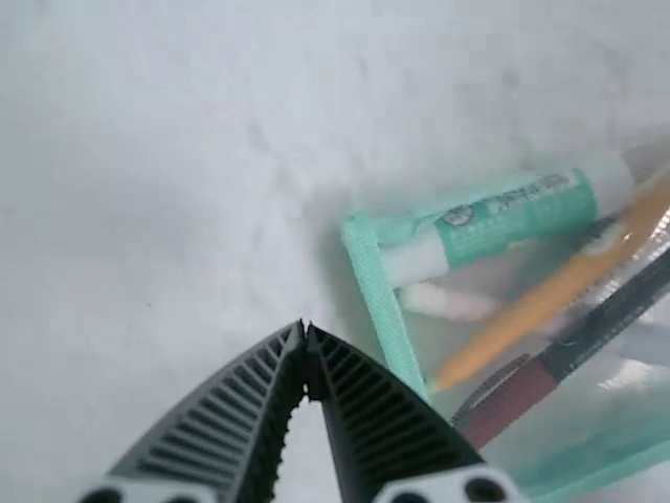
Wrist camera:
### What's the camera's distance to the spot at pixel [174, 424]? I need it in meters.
0.091 m

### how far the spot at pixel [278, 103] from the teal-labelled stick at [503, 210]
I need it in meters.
0.082 m

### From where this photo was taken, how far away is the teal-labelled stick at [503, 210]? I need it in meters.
0.158 m

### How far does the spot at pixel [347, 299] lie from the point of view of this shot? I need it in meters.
0.181 m

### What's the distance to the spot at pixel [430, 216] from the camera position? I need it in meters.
0.160 m

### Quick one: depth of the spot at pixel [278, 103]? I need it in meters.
0.157 m

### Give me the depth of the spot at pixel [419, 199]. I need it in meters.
0.169 m

